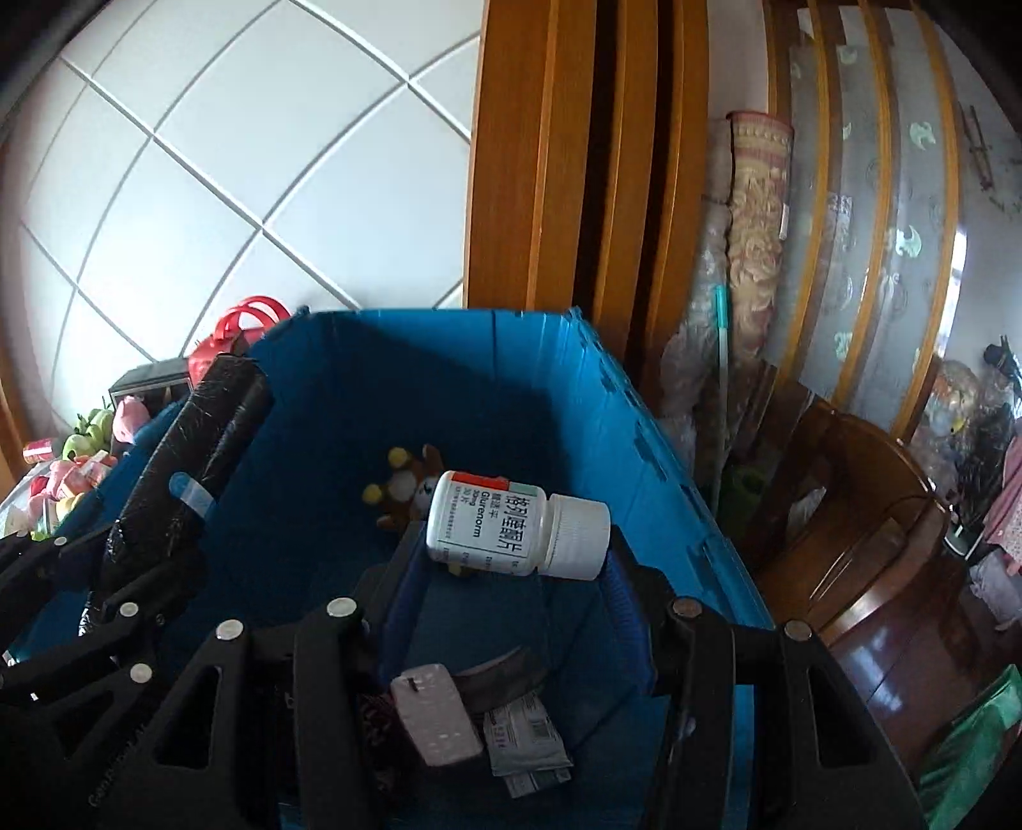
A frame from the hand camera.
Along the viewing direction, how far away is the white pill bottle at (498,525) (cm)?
~10.3 cm

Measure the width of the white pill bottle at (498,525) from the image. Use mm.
~25 mm

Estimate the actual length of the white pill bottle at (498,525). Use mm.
~50 mm

